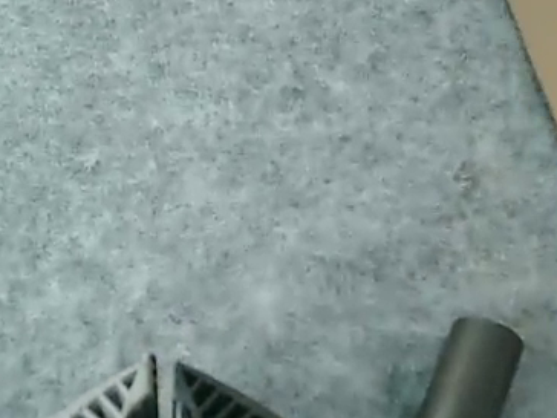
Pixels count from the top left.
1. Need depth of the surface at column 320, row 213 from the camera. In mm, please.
209mm
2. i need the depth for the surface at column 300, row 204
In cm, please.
21.0cm
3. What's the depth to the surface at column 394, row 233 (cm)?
20.7cm
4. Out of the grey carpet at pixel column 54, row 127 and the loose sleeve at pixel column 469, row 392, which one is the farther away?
the grey carpet
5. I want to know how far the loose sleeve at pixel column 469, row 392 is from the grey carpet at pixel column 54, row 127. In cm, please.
14.6cm
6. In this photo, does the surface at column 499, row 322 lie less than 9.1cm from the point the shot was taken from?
no
